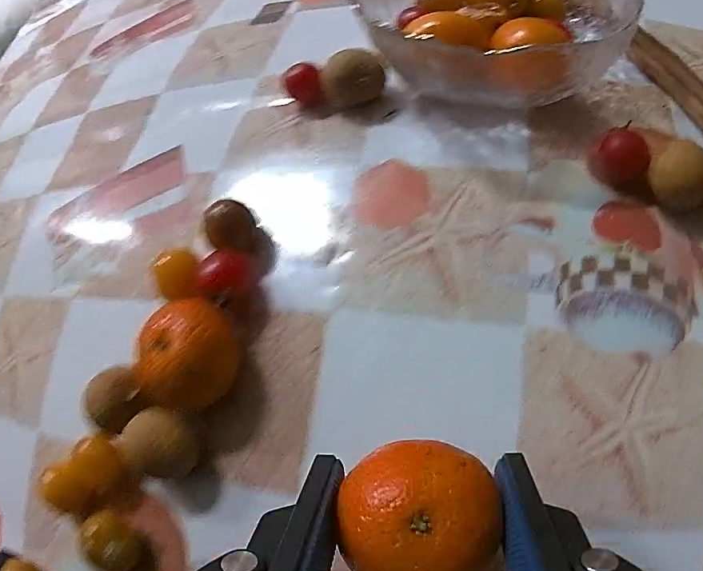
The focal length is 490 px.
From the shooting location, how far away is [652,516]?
0.12m

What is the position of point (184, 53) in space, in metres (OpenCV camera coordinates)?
(-0.108, -0.146, 0.273)

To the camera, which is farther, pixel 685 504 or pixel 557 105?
pixel 557 105

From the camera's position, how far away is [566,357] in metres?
0.14

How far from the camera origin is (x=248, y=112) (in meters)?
0.23

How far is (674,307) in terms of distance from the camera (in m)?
0.14

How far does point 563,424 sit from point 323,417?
7.6cm

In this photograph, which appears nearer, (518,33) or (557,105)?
(518,33)

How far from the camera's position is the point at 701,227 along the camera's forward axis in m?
0.15

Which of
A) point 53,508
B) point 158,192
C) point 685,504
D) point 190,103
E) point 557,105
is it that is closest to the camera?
point 685,504

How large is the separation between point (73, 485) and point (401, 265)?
0.483 ft

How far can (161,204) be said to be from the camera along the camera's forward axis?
216 millimetres

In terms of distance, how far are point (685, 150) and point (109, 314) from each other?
0.24 m

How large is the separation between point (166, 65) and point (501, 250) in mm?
237

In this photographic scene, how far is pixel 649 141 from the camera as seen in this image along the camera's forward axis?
0.17 m

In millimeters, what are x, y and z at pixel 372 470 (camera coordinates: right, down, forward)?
(4, 37, 94)

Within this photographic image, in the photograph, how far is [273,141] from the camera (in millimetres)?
214
